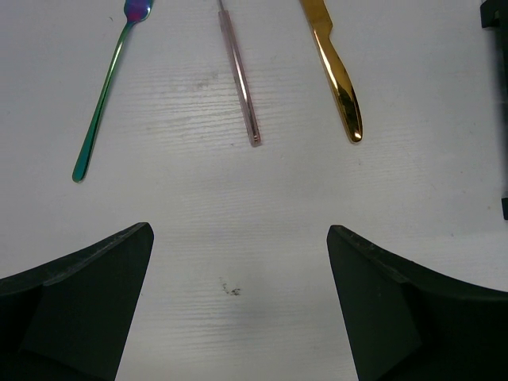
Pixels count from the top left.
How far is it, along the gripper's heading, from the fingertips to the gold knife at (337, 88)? around 6.2 inches
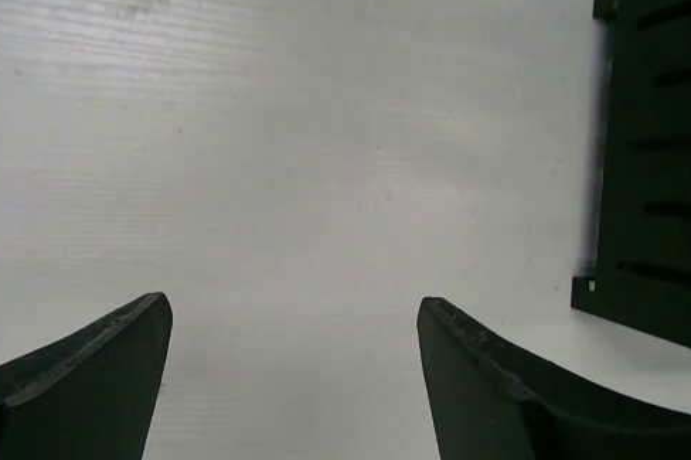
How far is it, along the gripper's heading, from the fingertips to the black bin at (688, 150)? around 4.3 inches
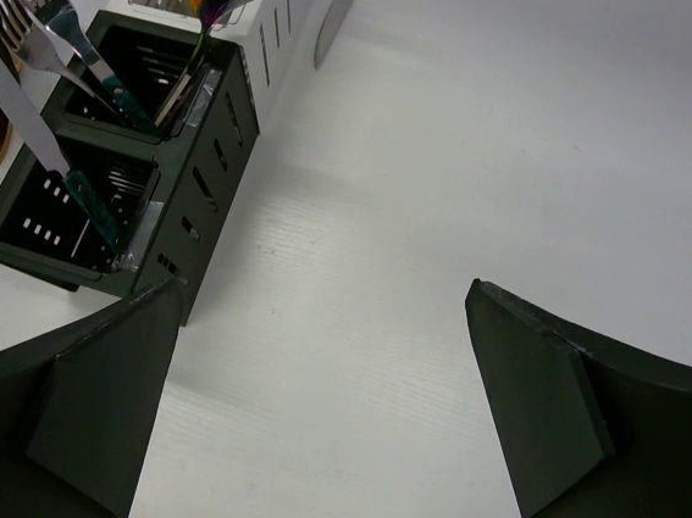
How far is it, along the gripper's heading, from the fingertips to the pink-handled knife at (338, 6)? around 16.5 inches
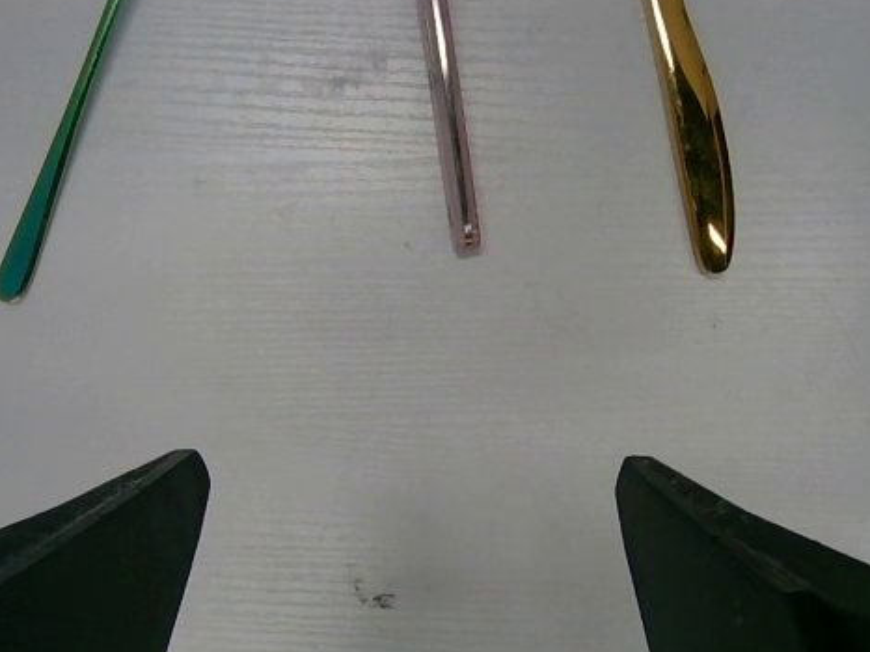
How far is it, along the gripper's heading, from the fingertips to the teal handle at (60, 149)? around 5.5 inches
